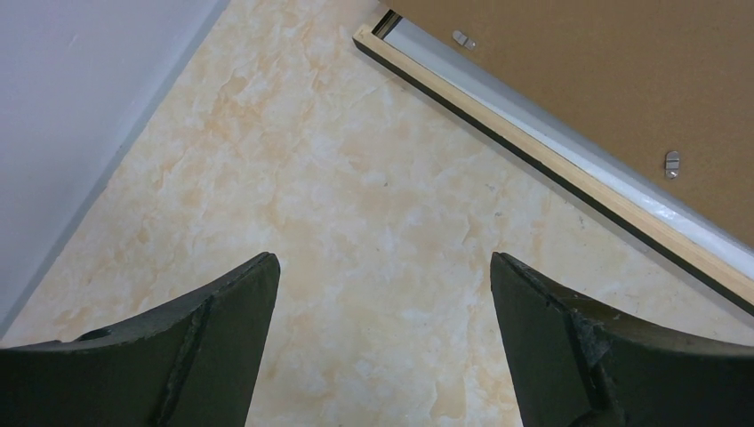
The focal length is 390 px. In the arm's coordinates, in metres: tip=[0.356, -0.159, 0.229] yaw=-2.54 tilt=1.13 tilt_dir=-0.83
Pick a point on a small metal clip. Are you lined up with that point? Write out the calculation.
Small metal clip: at (671, 157)
Going straight down, the gripper lands at: (449, 289)
Offset right in the image: about 0.172 m
Offset up in the image: about 0.090 m
Image right, in the arm's axes = (cos(yaw), sin(yaw)) = (cos(-2.54), sin(-2.54)) = (-0.824, -0.566)
Image up, in the arm's axes = (-sin(yaw), cos(yaw)) = (0.566, -0.824)
Move = offset right * image right + offset up * image up = 0.172 * (-0.824, -0.566) + 0.090 * (0.566, -0.824) = (-0.091, -0.172) m
Goal = tip + move = (0.356, -0.159) + (-0.091, -0.172) = (0.265, -0.331) m
Length of the move = sqrt((-0.091)^2 + (-0.172)^2) = 0.195 m
Lined up (within 0.02 m)? 0.195 >= 0.02, so no
